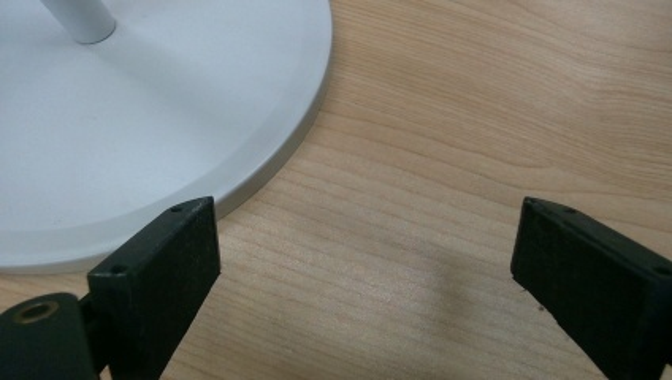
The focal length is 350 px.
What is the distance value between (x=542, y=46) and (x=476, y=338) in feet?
0.442

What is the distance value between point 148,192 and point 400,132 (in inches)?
3.76

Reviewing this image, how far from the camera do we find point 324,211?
0.123 m

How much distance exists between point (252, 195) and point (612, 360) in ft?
0.349

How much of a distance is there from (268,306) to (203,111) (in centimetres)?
7.7

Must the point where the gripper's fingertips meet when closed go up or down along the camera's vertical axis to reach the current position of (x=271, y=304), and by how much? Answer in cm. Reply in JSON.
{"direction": "down", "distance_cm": 3.0}

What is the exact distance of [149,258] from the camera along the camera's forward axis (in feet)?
0.202

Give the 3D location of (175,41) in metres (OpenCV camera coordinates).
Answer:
(-0.069, -0.063, 0.147)

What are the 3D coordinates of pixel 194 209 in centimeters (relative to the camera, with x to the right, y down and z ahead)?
(-3.2, 0.5, 7.8)

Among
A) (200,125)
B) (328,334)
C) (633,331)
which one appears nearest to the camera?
(633,331)

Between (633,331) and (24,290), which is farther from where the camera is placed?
(24,290)

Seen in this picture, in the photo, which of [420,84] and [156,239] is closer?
[156,239]

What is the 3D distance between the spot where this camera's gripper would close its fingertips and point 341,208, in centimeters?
1.3

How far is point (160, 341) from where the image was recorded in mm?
64

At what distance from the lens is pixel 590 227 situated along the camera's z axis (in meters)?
0.071

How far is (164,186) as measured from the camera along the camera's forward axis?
119mm

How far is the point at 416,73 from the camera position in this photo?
151 mm

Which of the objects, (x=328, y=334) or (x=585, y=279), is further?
(x=328, y=334)

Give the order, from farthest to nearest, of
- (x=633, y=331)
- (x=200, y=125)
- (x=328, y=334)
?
(x=200, y=125) > (x=328, y=334) > (x=633, y=331)

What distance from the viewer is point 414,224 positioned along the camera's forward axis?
0.400 ft

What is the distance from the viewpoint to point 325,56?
0.465ft

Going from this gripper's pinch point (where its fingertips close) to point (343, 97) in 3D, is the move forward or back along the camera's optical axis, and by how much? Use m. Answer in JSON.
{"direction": "forward", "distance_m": 0.032}

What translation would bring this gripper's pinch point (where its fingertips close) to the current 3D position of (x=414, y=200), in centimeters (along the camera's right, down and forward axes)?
(2.0, -0.3, 1.3)

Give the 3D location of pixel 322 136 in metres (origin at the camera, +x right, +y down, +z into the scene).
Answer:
(-0.005, -0.021, 0.136)

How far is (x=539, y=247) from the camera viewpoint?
0.080 m

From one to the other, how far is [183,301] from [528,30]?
18.3cm

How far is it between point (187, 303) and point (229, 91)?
9.0 cm
